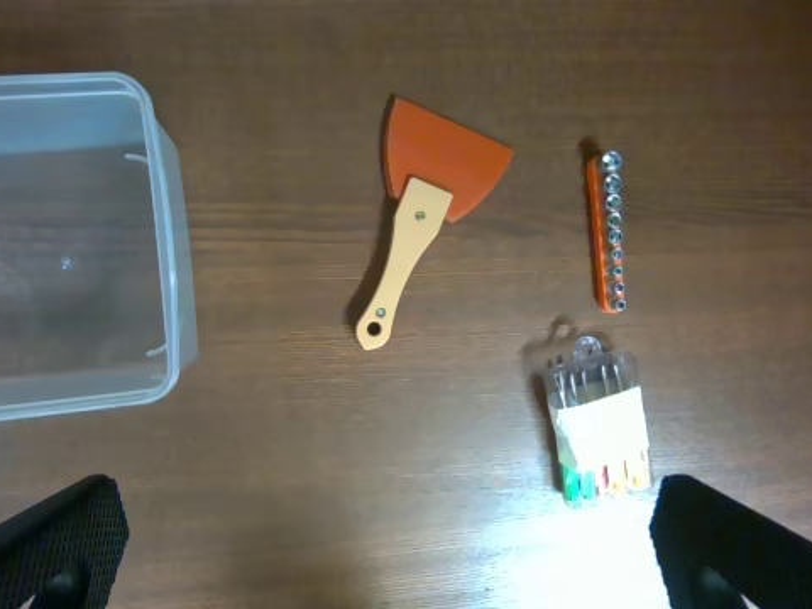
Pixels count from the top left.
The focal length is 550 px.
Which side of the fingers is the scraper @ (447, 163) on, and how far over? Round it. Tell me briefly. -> Roughly 2 inches right for the scraper @ (447, 163).
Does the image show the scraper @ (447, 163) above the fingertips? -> Yes.
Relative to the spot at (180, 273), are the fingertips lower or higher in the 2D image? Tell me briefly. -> In the 2D image, the fingertips appear lower than the spot at (180, 273).
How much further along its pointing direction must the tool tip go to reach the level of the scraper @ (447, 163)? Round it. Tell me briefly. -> 14 inches forward.
